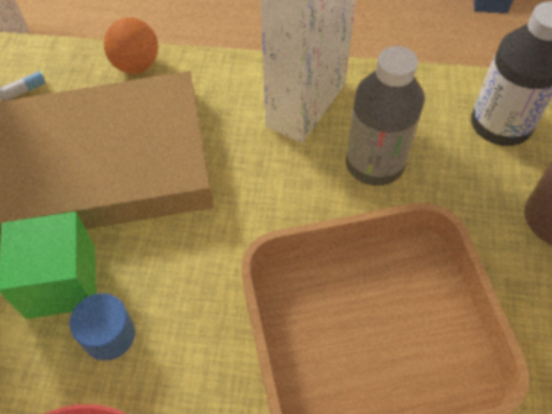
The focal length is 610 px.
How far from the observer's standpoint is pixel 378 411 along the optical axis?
0.46 meters

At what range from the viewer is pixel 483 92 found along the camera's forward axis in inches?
22.63

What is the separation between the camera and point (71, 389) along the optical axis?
47.3cm

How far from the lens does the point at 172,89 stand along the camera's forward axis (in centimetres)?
59.6

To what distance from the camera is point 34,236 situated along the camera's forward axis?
47.8 cm

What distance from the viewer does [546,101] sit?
0.55m

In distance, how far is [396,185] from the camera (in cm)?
57.4

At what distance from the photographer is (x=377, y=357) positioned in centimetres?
48.4
